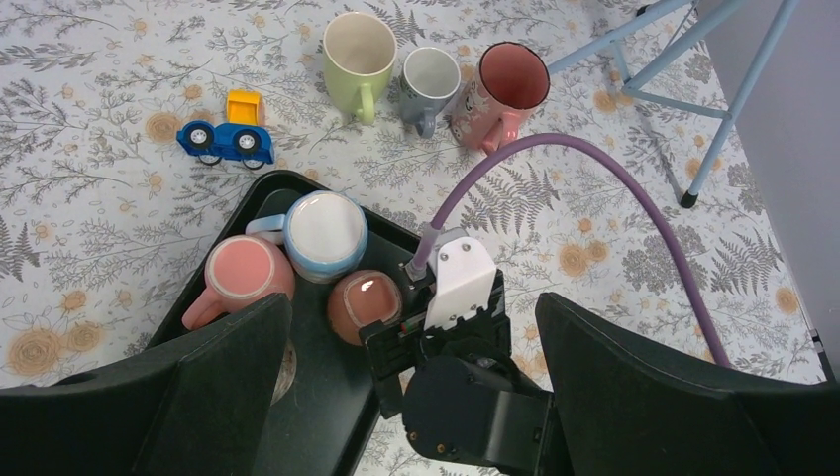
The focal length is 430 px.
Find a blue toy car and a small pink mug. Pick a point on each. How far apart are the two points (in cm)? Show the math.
Blue toy car: at (232, 141), depth ~ 45.3 cm
Small pink mug: at (497, 79), depth ~ 52.0 cm
Difference across the image ~ 30.9 cm
Depth difference = 52.0 - 45.3 = 6.7 cm
Straight-line distance = sqrt(difference across the image**2 + depth difference**2) = sqrt(30.9**2 + 6.7**2) = 31.6 cm
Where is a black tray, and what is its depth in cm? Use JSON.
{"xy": [325, 414], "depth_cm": 45.9}
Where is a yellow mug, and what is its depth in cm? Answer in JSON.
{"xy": [360, 40], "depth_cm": 49.3}
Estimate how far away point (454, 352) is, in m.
0.33
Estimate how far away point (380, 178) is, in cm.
54.0
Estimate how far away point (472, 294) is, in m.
0.33
